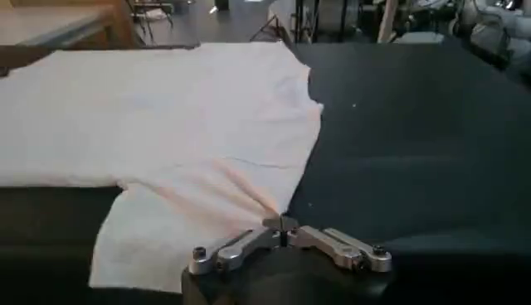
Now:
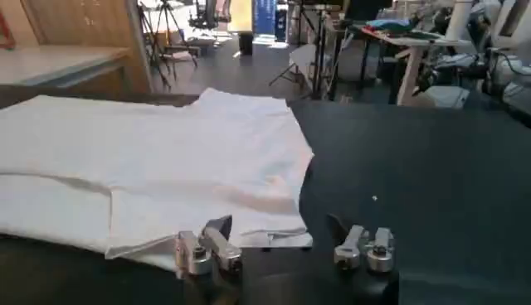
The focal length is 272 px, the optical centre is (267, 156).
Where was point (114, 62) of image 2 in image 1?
[102, 21]
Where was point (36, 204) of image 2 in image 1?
[104, 126]
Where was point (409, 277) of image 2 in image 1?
[375, 145]
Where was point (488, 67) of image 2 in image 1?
[456, 8]
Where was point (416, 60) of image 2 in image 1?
[393, 5]
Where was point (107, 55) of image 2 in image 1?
[92, 14]
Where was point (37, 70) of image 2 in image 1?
[31, 31]
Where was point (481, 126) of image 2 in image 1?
[438, 56]
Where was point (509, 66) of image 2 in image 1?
[475, 7]
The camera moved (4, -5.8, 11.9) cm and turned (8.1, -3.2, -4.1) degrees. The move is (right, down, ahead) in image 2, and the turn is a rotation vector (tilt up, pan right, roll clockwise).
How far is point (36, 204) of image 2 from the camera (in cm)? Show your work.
In image 1: (104, 126)
Lens distortion: small
Corrected for the turn = (104, 126) rotated by (-8.1, 3.2, 4.1) degrees = (126, 154)
Disparity in x = 126 − 36 = 90 px
Pixels from centre = 126 − 267 = -141 px
Depth = (focal length × move right − pixels from centre × move ahead) ÷ disparity = (272 × 4 − (-141) × 11.9) ÷ 90 = (1088 − (-1677.9)) ÷ 90 = 2765.9 ÷ 90 = 30.7 cm
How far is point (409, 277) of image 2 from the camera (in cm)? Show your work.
In image 1: (375, 145)
Lens distortion: small
Corrected for the turn = (375, 145) rotated by (-8.1, 3.2, 4.1) degrees = (393, 192)
Disparity in y = 192 − 277 = -85 px
Pixels from centre = 192 − 156 = 36 px
Depth = (focal length × move down − pixels from centre × move ahead) ÷ disparity = (272 × (-5.8) − 36 × 11.9) ÷ (-85) = (-1577.6 − 428.4) ÷ (-85) = -2006 ÷ (-85) = 23.6 cm
